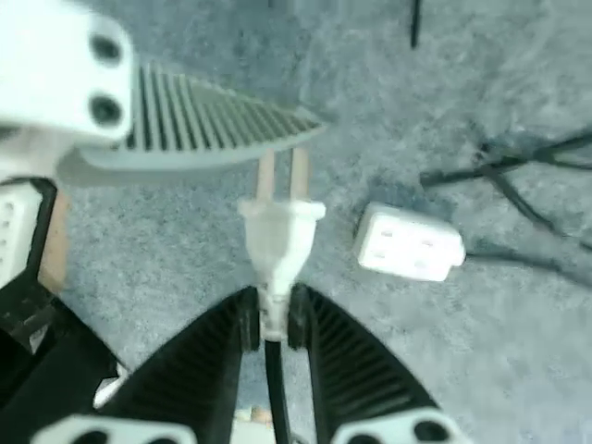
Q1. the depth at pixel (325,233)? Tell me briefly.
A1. Pixel (325,233) lies at roughly 22.5 cm from the camera.

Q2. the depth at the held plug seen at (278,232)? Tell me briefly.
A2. The held plug seen at (278,232) lies at roughly 12.9 cm from the camera.

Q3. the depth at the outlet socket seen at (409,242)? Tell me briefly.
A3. The outlet socket seen at (409,242) lies at roughly 20.7 cm from the camera.

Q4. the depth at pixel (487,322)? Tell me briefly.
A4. Pixel (487,322) lies at roughly 24.8 cm from the camera.

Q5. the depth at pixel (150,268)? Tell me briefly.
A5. Pixel (150,268) lies at roughly 23.2 cm from the camera.

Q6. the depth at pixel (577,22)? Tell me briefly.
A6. Pixel (577,22) lies at roughly 18.7 cm from the camera.

